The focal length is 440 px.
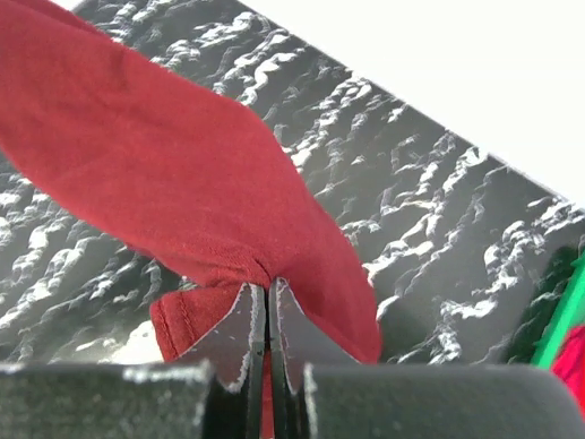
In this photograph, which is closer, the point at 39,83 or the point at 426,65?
the point at 39,83

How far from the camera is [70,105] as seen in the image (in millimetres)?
224

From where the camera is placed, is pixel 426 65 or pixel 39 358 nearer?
pixel 39 358

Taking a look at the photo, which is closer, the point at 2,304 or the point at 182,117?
the point at 182,117

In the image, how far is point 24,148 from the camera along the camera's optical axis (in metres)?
0.230

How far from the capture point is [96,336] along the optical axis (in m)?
0.567

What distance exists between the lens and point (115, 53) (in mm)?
219

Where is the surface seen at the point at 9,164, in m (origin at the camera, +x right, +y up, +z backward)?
(-0.442, 0.086, -0.669)

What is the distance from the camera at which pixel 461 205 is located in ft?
2.080

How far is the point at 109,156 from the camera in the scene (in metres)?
0.225

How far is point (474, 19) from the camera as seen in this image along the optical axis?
20.32 inches

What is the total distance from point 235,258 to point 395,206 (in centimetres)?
49.8

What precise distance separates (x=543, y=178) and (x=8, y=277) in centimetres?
76.4

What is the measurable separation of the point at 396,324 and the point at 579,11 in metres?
0.386

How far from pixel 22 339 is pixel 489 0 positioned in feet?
2.295

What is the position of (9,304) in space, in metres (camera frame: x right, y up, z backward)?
(-0.389, -0.117, -0.584)

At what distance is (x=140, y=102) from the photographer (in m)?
0.221

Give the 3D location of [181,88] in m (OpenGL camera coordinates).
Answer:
(-0.055, 0.065, -0.220)

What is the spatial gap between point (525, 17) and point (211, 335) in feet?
1.703

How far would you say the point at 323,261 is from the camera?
0.632ft

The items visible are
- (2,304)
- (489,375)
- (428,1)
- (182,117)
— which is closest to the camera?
(489,375)

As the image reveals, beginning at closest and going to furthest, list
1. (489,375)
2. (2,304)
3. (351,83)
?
1. (489,375)
2. (2,304)
3. (351,83)

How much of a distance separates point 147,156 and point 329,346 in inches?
6.48
